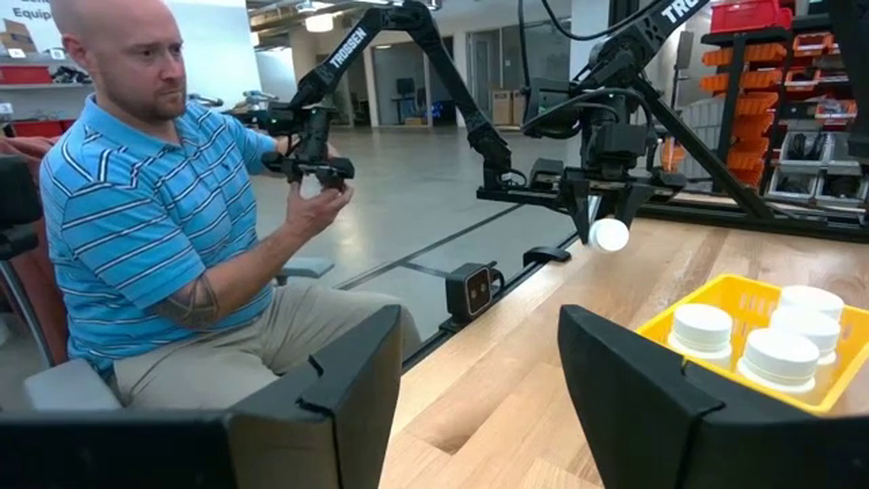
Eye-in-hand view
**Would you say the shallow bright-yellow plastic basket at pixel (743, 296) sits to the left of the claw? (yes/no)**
No

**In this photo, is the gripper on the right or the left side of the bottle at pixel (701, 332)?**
left

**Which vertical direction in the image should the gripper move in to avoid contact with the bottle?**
up

